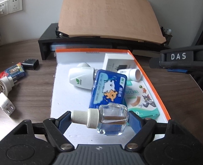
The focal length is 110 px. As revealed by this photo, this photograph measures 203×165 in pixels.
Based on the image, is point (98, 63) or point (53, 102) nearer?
point (53, 102)

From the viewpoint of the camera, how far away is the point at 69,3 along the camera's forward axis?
0.326m

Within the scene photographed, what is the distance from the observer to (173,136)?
60 millimetres

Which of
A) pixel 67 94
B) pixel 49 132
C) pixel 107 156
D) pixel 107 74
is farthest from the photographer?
pixel 67 94

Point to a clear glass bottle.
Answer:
(112,120)

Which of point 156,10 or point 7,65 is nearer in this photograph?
point 7,65

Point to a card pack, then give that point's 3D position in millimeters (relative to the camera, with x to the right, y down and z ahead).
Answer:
(13, 72), at (-260, -33, 258)

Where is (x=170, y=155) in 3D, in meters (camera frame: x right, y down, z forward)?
(0.038, 0.040, 0.044)

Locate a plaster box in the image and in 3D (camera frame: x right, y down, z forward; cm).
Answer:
(142, 100), at (8.7, 3.8, 22.6)

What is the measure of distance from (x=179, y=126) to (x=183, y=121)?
23.9 cm

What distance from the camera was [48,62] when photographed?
333 mm

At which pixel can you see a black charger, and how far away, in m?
(30, 63), 0.289 m

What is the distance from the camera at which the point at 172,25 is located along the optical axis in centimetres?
52.3

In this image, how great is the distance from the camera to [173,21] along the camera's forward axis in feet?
1.655

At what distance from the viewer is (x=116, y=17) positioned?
13.72 inches

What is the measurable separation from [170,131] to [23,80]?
0.343 meters

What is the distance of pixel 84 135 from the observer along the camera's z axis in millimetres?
188

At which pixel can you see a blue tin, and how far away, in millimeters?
[107,88], 203 millimeters

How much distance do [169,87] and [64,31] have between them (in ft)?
1.212

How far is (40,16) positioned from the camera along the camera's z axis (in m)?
0.402

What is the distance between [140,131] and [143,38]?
338mm

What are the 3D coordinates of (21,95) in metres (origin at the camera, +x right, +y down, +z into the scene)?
(-0.202, 0.032, 0.230)

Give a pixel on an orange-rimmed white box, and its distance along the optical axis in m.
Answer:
(61, 99), 0.241 m
